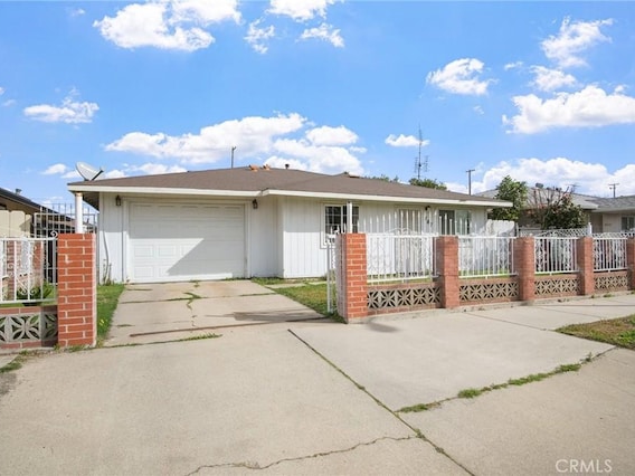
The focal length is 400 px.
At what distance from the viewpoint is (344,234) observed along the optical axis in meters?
6.78

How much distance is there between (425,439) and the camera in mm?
3009

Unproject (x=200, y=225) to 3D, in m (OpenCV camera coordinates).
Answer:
(-3.68, -0.40, 12.70)

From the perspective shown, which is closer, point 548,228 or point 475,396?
point 475,396

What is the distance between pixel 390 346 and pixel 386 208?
9398 millimetres

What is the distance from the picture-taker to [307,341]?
5.58 metres

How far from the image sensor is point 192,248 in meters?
12.6

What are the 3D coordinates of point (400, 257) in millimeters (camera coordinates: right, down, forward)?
(1521, 358, 7400)

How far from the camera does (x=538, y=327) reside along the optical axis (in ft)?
21.3

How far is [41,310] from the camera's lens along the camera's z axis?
204 inches

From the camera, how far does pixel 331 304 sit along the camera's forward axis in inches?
302

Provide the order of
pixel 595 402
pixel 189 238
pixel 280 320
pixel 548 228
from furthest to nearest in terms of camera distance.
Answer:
pixel 548 228 > pixel 189 238 > pixel 280 320 > pixel 595 402

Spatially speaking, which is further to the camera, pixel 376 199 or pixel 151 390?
pixel 376 199

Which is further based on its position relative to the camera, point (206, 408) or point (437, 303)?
point (437, 303)

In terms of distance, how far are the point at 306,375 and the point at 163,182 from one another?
31.9 ft

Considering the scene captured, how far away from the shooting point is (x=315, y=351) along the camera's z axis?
16.9 feet

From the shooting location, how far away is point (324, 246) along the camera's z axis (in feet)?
43.7

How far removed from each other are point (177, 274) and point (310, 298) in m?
5.50

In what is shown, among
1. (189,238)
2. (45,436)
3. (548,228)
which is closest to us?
(45,436)

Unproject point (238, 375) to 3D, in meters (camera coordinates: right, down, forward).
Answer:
(-0.83, 1.46, 4.25)

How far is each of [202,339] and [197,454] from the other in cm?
300

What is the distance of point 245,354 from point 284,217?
26.4 feet

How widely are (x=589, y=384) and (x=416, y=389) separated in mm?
1823
